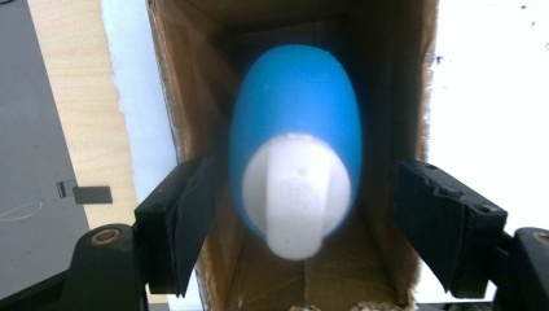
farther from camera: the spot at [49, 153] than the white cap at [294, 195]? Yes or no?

yes

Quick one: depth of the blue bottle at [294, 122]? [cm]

7.7 cm

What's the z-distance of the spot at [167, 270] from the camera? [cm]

6.8 cm

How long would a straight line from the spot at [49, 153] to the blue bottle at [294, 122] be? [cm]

123.8 cm

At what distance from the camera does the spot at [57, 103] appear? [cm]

30.0 cm

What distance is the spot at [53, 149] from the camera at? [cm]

100.2 cm

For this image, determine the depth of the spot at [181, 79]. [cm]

11.5 cm

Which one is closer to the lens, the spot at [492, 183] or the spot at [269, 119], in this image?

the spot at [269, 119]

